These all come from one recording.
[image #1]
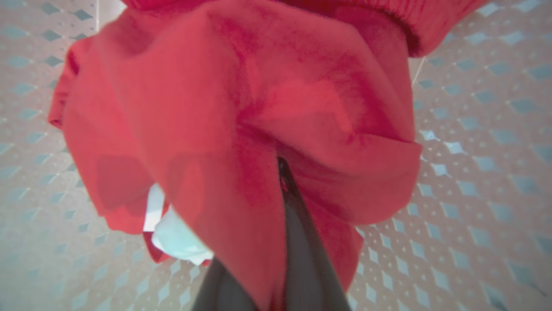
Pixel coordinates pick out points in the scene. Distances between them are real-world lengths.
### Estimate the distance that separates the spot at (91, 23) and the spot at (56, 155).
3.3 in

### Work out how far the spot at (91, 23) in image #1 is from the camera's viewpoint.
4.8 in

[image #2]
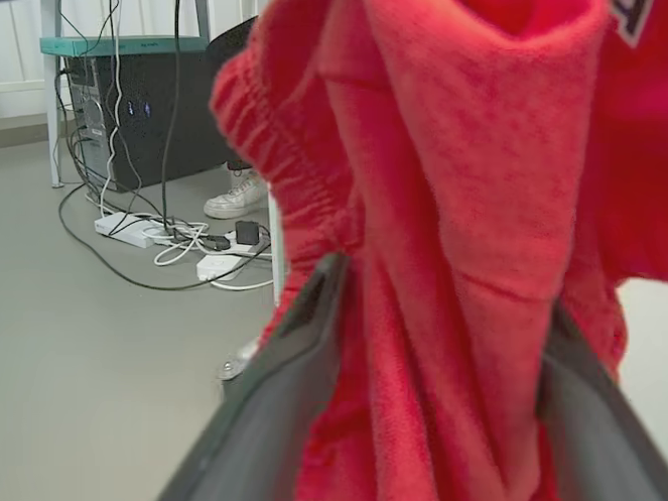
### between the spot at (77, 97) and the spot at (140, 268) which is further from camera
the spot at (77, 97)

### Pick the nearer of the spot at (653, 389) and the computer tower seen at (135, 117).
the spot at (653, 389)

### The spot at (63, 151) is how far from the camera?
76.9 in

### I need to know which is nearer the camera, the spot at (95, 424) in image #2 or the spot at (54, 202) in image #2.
the spot at (95, 424) in image #2

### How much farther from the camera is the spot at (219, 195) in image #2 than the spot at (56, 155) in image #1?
69.7 in

